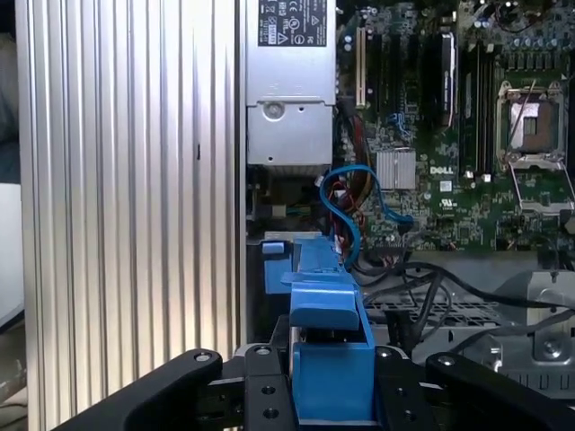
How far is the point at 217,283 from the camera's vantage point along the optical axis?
431 millimetres

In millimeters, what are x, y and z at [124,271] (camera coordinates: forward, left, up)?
(428, 196, -62)

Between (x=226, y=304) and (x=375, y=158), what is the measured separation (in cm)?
24.5

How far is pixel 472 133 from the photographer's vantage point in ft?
1.251

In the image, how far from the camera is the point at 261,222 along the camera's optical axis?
0.972 feet

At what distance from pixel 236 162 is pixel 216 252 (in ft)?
0.647

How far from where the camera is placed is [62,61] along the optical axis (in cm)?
42.4

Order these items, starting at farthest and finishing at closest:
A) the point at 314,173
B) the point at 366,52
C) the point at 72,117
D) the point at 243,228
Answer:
the point at 72,117, the point at 366,52, the point at 314,173, the point at 243,228

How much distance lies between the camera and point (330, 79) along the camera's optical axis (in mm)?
258

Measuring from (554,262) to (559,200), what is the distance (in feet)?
0.242

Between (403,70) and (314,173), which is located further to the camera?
(403,70)

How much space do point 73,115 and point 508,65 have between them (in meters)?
0.509

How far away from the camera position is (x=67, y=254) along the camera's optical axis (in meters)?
0.430

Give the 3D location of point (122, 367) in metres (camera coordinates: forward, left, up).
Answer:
(0.432, 0.201, -0.181)

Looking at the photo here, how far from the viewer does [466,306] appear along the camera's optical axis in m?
0.399

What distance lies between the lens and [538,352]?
33.3 centimetres

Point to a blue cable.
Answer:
(374, 181)

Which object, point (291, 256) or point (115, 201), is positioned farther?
point (115, 201)
